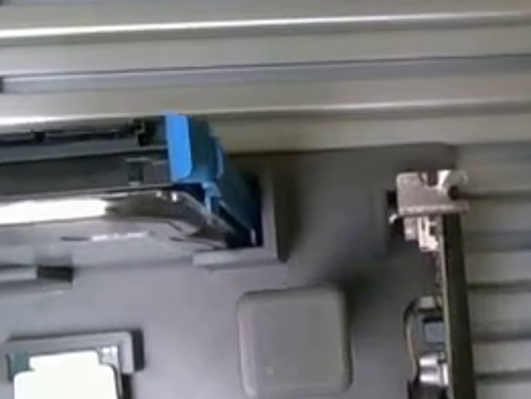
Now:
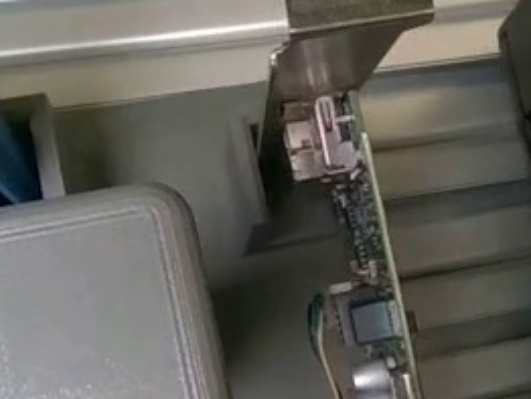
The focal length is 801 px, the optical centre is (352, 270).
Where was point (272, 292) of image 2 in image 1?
[390, 286]
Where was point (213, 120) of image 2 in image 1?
[367, 168]
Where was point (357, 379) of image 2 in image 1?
[421, 361]
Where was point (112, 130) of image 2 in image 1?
[304, 178]
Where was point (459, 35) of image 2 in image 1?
out of view
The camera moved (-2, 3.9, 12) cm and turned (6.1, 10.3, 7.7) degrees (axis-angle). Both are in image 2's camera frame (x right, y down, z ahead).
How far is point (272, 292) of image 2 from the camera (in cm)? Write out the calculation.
Match in image 1: (390, 286)
Lens distortion: small
Corrected for the turn = (390, 286) rotated by (-6.1, -10.3, -7.7) degrees = (253, 377)
Parallax in y = 377 − 292 = 85 px
Pixels from centre = 377 − 270 = 107 px
Depth = (focal length × move down − pixels from centre × move ahead) / parallax = (801 × 3.9 − 107 × 12) / 85 = (3123.9 − 1284) / 85 = 1839.9 / 85 = 21.6 cm
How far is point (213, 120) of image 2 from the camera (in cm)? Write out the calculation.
Match in image 1: (367, 168)
Lens distortion: small
Corrected for the turn = (367, 168) rotated by (-6.1, -10.3, -7.7) degrees = (214, 262)
Parallax in y = 262 − 120 = 142 px
Pixels from centre = 262 − 270 = -8 px
Depth = (focal length × move down − pixels from centre × move ahead) / parallax = (801 × 3.9 − (-8) × 12) / 142 = (3123.9 − (-96)) / 142 = 3219.9 / 142 = 22.7 cm
